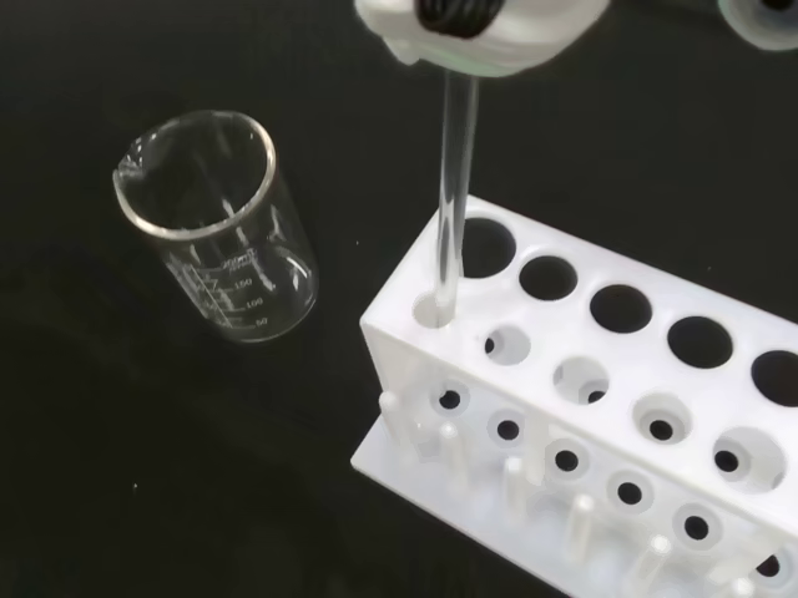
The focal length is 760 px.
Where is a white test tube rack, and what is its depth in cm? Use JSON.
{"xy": [586, 410], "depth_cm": 25.9}
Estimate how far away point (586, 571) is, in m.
0.313
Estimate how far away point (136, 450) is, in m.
0.368
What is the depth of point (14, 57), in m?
0.533
